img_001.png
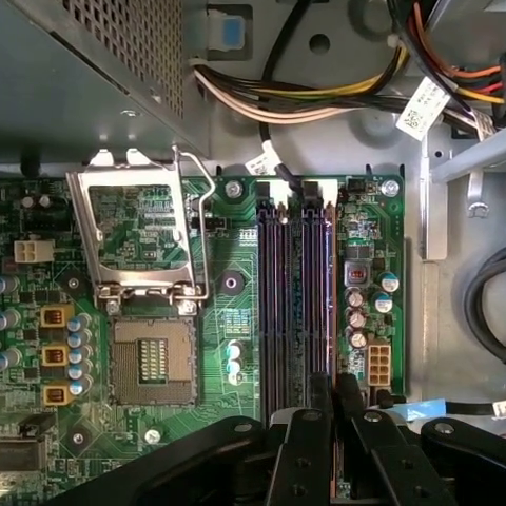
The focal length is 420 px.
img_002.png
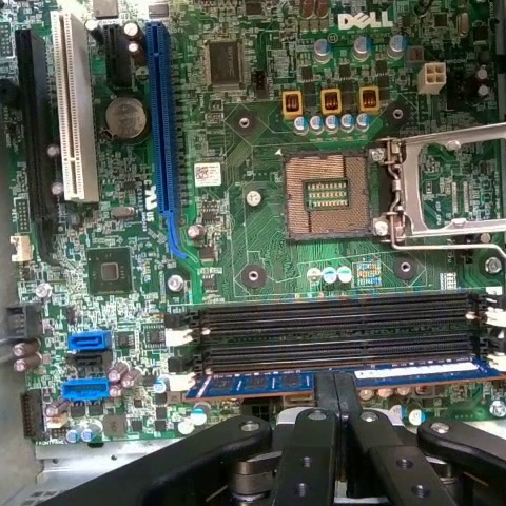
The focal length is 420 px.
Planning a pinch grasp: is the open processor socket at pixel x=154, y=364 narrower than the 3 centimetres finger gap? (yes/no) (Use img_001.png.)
No.
